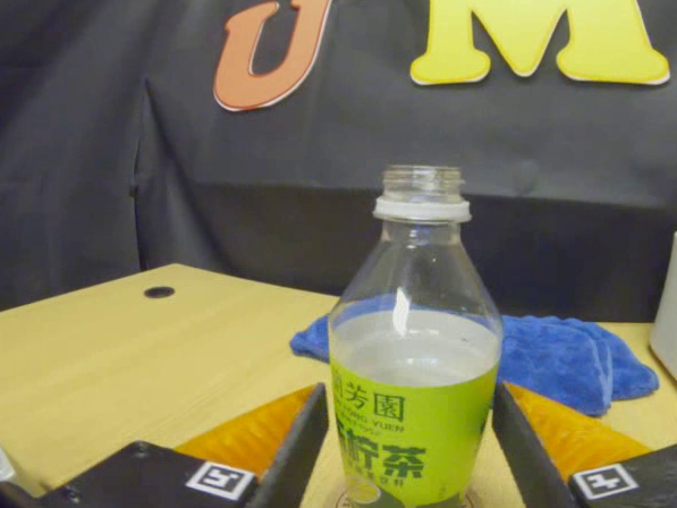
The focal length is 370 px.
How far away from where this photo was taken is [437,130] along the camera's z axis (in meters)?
0.432

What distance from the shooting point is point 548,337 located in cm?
33.3

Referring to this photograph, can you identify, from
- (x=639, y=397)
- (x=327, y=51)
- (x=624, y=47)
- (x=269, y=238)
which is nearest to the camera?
(x=639, y=397)

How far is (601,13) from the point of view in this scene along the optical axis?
264mm

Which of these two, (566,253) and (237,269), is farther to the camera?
(237,269)

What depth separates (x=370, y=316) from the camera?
10.7 cm

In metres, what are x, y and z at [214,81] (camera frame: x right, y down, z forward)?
(-0.298, -0.421, 0.692)

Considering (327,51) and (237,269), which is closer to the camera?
(327,51)

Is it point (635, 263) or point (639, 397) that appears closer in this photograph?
point (639, 397)

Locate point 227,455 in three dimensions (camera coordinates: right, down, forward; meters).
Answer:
(-0.036, 0.067, 0.088)

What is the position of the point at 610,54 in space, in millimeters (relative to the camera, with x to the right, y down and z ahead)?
(310, -272, 276)

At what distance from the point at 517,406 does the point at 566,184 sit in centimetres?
34.1

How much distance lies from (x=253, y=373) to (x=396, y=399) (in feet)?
0.923

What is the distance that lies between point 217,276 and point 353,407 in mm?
643

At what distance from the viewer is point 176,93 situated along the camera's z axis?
77.2 centimetres

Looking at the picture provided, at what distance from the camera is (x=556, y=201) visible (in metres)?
0.355

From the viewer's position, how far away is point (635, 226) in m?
0.306

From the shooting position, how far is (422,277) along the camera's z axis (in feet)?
0.343

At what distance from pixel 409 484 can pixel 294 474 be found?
4.7 cm

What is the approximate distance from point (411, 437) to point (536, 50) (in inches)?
18.77

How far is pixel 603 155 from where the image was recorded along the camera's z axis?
1.026 feet

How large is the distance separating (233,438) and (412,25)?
1.878 feet

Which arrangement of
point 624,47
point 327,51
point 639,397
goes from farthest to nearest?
point 327,51 > point 624,47 > point 639,397
